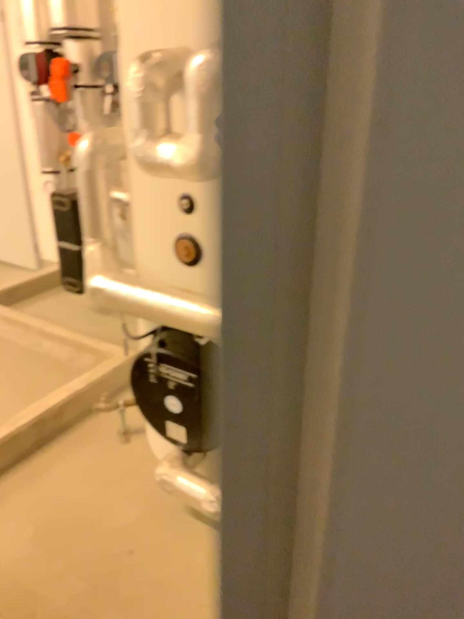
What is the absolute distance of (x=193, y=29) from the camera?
4.29ft

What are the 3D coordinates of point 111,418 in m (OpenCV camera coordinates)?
(-0.52, 0.50, 2.27)

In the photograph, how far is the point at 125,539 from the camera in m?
1.69

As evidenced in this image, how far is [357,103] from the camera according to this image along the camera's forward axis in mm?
115

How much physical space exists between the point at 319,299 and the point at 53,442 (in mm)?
2194

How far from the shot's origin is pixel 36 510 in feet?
5.91

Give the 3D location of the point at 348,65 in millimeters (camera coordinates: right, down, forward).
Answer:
(26, -53, 116)

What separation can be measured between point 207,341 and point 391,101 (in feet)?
4.86

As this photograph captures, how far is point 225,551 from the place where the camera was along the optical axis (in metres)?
0.19

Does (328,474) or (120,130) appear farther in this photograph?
(120,130)

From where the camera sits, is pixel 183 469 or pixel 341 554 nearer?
pixel 341 554

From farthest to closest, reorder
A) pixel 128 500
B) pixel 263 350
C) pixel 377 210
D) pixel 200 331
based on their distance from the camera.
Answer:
pixel 128 500, pixel 200 331, pixel 263 350, pixel 377 210

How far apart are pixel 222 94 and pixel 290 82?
3.25ft

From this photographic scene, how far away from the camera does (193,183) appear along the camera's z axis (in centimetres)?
148

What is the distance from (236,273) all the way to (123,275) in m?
1.46

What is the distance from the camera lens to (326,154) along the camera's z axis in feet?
0.42

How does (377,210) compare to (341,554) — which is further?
(341,554)

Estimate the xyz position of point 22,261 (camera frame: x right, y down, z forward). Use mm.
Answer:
(-1557, -309, 3881)

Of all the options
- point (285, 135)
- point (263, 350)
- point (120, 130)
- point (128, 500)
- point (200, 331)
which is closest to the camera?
point (285, 135)

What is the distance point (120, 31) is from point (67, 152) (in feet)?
4.69

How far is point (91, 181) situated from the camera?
174 cm

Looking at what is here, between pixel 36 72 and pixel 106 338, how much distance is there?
1537 mm

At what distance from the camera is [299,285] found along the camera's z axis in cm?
17
